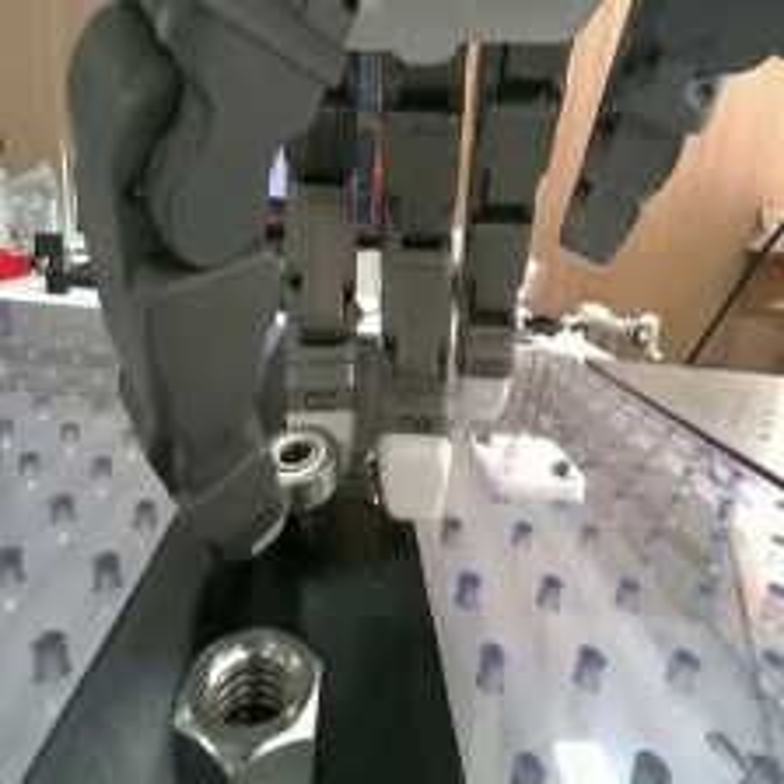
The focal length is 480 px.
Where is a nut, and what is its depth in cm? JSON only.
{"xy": [250, 698], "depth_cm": 7.2}
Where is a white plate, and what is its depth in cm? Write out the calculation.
Pixel: (530, 470)
Opposite edges: (479, 463), (580, 471)
Size in pixels = sqrt((580 - 479)^2 + (471 - 463)^2) = 101 px
Actual size: about 4.0 cm
Depth = focal length * actual size / size in pixels = 480 * 4.0 / 101 = 19.0 cm
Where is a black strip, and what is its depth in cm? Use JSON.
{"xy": [376, 656], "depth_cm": 9.9}
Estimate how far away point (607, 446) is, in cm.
24.1
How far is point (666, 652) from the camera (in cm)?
12.0
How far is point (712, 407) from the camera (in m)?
0.331
